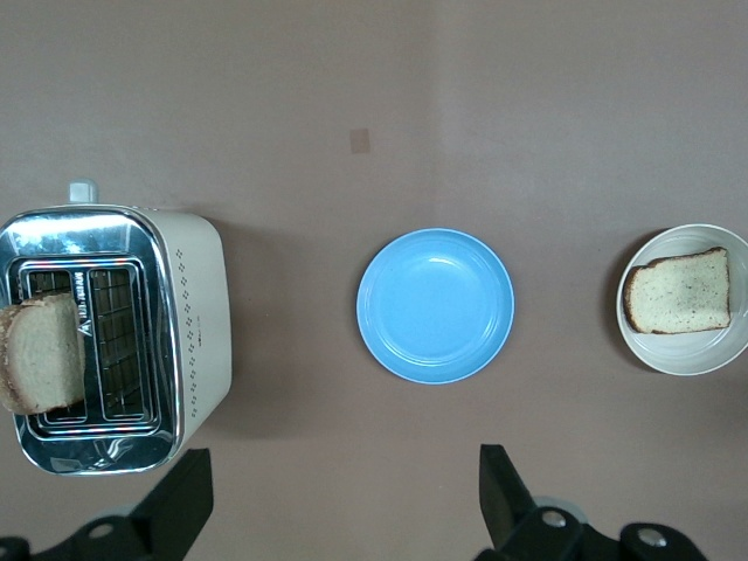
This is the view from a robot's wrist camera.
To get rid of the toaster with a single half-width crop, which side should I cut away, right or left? left
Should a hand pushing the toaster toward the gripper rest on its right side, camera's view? no
